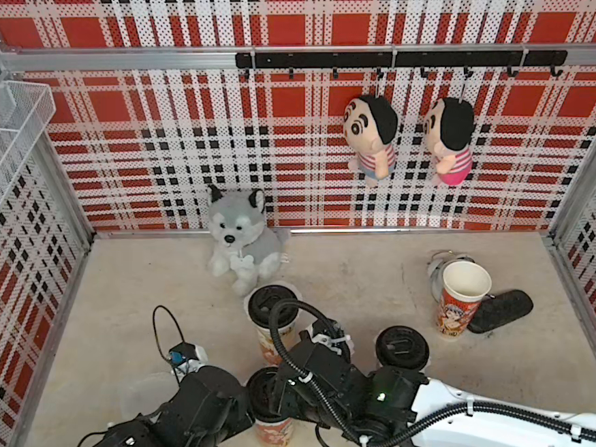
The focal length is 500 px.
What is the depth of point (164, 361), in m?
0.680
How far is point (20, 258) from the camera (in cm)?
100.4
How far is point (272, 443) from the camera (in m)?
0.838
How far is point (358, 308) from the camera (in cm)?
111.5
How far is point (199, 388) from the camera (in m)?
0.559
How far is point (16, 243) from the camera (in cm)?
99.4
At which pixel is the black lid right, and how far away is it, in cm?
(406, 342), 82.3 cm
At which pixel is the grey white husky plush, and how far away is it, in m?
(247, 247), 1.050 m
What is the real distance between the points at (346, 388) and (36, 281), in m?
0.799
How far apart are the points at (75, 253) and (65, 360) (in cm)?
34.5
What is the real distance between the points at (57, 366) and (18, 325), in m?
0.112
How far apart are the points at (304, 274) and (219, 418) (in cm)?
59.7
